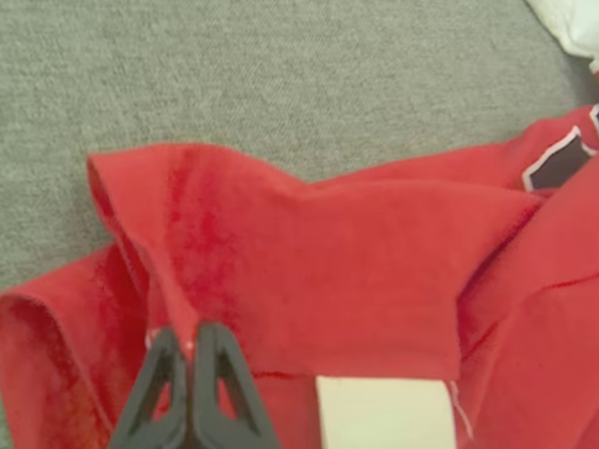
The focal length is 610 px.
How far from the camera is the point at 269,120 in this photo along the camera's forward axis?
16.5 centimetres

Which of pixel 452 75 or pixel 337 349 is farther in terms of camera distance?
pixel 452 75

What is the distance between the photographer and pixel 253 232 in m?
0.126

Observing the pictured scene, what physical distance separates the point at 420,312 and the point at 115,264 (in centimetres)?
6.4

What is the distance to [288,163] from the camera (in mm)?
162

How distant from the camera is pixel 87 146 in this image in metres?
0.131

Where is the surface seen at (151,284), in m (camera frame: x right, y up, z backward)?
(-0.027, -0.011, -0.111)

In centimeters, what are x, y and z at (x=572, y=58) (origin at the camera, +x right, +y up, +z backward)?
(10.6, 6.4, -27.2)

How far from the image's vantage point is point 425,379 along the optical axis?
0.403 ft

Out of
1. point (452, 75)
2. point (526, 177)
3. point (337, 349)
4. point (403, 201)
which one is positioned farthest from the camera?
point (452, 75)

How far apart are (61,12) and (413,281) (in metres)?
0.102

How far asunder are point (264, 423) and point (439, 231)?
7.6 centimetres

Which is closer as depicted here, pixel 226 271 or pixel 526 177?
pixel 226 271

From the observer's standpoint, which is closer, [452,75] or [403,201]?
[403,201]

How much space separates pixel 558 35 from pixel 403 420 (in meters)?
0.197

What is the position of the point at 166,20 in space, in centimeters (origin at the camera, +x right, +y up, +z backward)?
(-3.4, 5.2, -16.1)

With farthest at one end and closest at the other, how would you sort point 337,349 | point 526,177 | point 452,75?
point 452,75 > point 526,177 > point 337,349

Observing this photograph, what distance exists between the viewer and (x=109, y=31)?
0.149 meters

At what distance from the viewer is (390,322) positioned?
126mm

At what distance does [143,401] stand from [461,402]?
77 mm

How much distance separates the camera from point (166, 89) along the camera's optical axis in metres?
0.150

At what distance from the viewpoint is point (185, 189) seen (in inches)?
4.94

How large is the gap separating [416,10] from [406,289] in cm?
13.0
